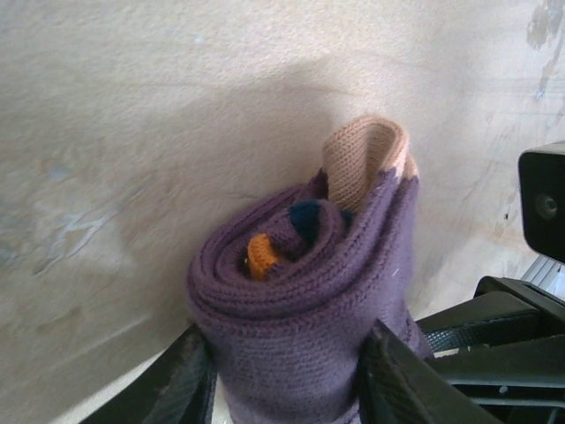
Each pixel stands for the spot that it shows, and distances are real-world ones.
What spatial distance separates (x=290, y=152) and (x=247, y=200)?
0.021 m

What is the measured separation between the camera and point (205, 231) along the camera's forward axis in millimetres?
95

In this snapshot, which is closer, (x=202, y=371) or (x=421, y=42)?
(x=202, y=371)

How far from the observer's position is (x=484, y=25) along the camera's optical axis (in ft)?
0.547

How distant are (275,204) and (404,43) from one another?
8.4 cm

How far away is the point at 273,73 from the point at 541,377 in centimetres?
11.4

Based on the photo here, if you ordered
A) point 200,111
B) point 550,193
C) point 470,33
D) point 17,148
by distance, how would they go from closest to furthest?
point 17,148
point 200,111
point 550,193
point 470,33

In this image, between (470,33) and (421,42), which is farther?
(470,33)

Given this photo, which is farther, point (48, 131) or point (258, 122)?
point (258, 122)

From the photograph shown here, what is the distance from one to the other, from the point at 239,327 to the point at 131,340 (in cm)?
3.9

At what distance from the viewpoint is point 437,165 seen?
6.80 inches

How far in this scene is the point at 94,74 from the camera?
0.225 feet

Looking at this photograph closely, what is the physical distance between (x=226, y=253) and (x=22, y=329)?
4.6 cm

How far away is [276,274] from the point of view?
7.4 cm

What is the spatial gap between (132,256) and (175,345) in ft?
0.082

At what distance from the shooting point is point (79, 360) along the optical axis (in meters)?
0.082

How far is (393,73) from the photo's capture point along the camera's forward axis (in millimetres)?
131

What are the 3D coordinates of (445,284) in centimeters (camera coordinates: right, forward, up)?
(10.8, 22.2, -4.9)

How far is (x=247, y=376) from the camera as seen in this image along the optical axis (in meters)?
0.073

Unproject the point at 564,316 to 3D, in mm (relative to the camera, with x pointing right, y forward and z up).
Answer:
(102, 121, -38)

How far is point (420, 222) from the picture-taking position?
17.6 centimetres

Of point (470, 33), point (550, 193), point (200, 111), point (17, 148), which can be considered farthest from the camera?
point (470, 33)

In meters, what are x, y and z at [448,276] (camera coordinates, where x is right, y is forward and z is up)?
(0.110, 0.222, -0.043)
